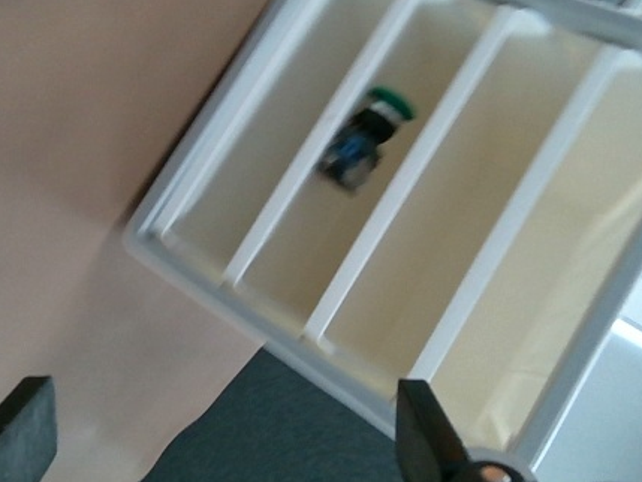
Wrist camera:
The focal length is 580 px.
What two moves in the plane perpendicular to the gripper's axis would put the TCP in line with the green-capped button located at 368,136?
Right by 88 millimetres, up by 79 millimetres.
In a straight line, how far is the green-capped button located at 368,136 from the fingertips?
292 millimetres.
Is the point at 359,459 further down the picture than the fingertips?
Yes.
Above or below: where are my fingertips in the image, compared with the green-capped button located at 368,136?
Below.
